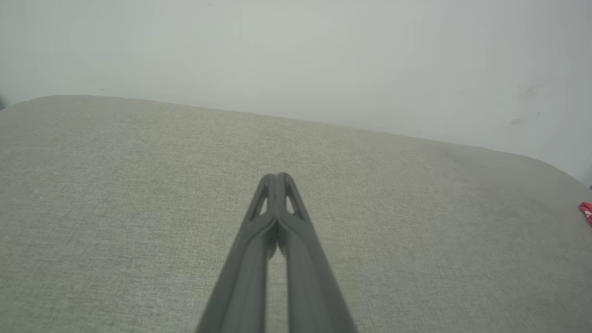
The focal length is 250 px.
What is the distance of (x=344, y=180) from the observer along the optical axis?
1.054 feet

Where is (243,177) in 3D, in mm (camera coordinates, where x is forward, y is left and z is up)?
(291, 60, -12)

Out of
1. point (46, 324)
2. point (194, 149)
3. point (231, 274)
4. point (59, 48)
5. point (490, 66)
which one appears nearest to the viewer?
point (231, 274)

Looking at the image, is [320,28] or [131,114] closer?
[131,114]

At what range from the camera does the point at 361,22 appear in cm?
54.3

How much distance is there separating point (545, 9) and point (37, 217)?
95.7 cm

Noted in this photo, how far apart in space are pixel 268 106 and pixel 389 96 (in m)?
0.304

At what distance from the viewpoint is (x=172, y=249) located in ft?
0.672

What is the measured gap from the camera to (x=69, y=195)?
229 millimetres

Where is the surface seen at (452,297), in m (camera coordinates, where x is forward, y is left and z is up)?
(0.222, -0.136, -0.115)

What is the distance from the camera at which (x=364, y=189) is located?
0.313 m

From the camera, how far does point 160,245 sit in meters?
0.206

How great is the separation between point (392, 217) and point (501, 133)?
0.686 m

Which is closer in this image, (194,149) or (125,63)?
(194,149)

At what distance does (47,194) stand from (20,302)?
4.30 inches

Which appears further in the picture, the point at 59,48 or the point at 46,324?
the point at 59,48

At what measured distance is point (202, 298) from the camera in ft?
0.596

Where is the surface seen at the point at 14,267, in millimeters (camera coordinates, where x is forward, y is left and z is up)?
(169, 204, -74)

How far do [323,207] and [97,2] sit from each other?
0.615m

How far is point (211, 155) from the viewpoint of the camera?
314 millimetres

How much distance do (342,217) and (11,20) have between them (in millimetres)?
795

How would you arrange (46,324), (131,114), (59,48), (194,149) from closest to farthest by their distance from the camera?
(46,324)
(194,149)
(131,114)
(59,48)

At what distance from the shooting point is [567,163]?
0.828 meters
